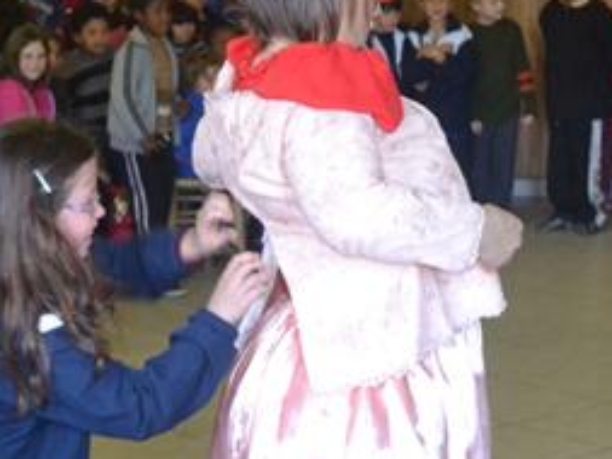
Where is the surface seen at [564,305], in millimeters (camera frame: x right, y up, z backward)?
(1075, -317, -8202)

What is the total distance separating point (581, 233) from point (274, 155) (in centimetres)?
742

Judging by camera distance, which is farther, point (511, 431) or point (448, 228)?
point (511, 431)

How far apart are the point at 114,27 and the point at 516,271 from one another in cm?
241

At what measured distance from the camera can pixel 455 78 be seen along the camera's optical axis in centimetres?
1065

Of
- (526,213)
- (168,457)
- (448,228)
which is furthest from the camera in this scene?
(526,213)

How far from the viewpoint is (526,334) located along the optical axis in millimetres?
7607

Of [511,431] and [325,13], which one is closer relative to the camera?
[325,13]

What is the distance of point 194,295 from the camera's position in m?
8.62

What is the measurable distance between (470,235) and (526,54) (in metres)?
8.05

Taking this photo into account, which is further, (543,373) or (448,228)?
(543,373)

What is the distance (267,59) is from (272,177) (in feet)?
0.59

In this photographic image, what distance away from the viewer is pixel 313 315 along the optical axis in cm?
292

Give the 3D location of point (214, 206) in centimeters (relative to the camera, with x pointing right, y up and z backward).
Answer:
(-14, 4, -309)

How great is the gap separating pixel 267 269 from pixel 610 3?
8093 mm

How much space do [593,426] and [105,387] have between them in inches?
137

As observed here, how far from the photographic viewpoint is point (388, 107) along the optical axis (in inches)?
116

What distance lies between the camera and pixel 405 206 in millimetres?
2838

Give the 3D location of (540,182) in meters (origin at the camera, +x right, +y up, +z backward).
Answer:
(1.36, 0.27, -11.52)

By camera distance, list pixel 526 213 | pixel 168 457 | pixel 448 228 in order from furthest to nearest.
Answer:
pixel 526 213
pixel 168 457
pixel 448 228

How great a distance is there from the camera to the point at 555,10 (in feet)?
35.0

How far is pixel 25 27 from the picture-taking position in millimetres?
8698

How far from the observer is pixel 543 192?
1154 cm
